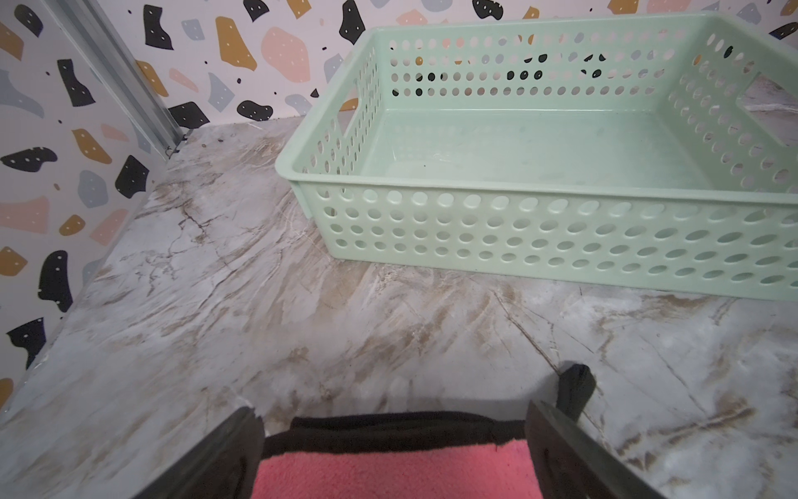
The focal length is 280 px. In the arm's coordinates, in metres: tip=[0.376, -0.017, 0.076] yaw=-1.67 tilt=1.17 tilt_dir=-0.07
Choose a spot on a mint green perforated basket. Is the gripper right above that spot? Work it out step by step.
Mint green perforated basket: pixel (518, 233)
Where the gripper would land: (402, 438)
Offset right in the image ≈ 0.071 m
Offset up in the image ≈ 0.093 m
Image right, in the arm's axes = (cos(yaw), sin(yaw)) = (cos(-1.67), sin(-1.67)) = (-0.099, -0.995)
Image up, in the arm's axes = (-sin(yaw), cos(yaw)) = (0.995, -0.099)
Move = offset right · image right + offset up · image up = 0.071 · (-0.099, -0.995) + 0.093 · (0.995, -0.099) = (0.086, -0.080) m
Target = tip + move = (0.376, -0.017) + (0.086, -0.080) = (0.462, -0.097) m
Length of the move = √(0.086² + (-0.080)²) = 0.117 m
Lined up (within 0.02 m)? 0.117 ≥ 0.02, so no
